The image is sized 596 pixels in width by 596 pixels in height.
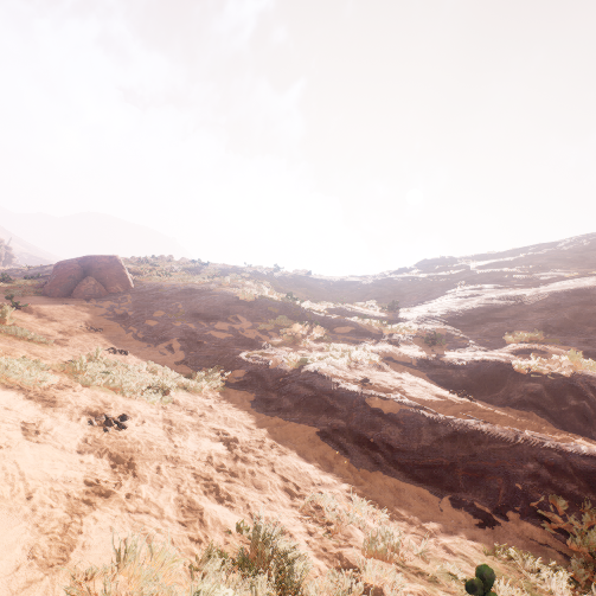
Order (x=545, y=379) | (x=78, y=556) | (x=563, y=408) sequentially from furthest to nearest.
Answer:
(x=545, y=379), (x=563, y=408), (x=78, y=556)

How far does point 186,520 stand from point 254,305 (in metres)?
12.5

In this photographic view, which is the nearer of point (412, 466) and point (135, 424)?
point (135, 424)

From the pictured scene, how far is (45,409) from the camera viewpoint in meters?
4.56

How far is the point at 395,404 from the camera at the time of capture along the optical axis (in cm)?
726

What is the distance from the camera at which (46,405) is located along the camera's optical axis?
4698mm

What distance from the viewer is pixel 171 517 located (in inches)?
127

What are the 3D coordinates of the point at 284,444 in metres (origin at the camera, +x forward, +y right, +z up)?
(6.08, -0.23, -2.31)

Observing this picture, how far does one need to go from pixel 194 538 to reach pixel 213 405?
4297 mm

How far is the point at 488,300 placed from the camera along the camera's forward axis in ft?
54.6

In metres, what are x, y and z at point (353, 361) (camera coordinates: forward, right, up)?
(9.92, 1.38, -1.63)

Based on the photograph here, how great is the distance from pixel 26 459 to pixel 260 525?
2.14 m

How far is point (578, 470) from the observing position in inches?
216

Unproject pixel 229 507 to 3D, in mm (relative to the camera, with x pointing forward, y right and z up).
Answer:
(3749, -685, -2038)

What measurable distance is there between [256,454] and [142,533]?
2.65 metres

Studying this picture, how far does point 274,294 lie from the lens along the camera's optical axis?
19.5 m

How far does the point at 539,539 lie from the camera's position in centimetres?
466

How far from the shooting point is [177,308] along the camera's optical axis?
15.2m

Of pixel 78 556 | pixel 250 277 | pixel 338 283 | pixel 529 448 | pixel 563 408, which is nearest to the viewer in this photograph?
pixel 78 556

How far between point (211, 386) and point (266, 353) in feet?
7.53

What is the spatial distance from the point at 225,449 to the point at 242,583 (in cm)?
275

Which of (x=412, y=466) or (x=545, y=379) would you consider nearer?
(x=412, y=466)

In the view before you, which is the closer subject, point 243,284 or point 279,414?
point 279,414
